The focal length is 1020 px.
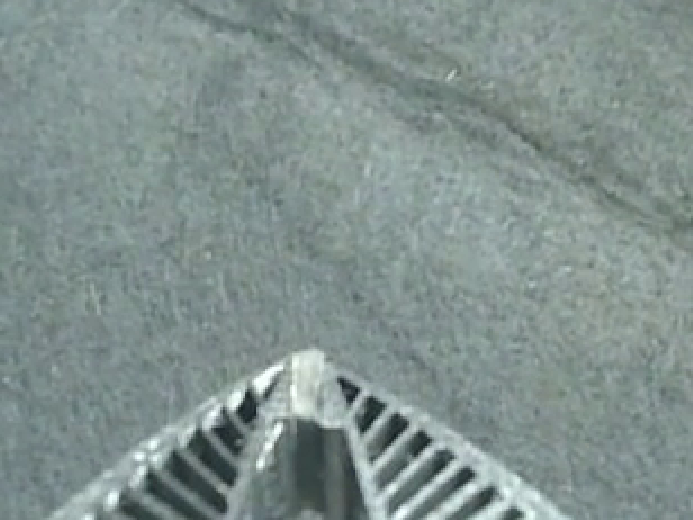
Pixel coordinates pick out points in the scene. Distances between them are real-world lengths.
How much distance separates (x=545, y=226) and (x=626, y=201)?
0.017 metres

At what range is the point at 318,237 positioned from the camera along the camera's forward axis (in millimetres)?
163

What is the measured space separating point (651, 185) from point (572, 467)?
53 mm

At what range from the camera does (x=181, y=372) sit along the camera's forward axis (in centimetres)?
15.2

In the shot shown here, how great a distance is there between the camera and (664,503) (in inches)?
6.21

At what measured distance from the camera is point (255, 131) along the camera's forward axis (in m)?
0.168

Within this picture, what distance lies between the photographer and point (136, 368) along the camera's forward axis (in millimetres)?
151

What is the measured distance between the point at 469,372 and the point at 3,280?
7.1cm

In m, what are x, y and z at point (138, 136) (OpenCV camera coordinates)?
(-0.033, -0.020, 0.164)

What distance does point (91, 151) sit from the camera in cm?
16.2

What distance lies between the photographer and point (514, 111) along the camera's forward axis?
0.178 metres

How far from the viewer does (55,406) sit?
14.8cm

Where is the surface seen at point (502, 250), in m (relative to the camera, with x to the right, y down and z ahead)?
(0.026, -0.001, 0.168)

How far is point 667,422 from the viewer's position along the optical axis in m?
0.163

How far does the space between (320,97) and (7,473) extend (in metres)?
0.076

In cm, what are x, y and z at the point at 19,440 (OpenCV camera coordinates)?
(-4.5, 2.5, 14.5)
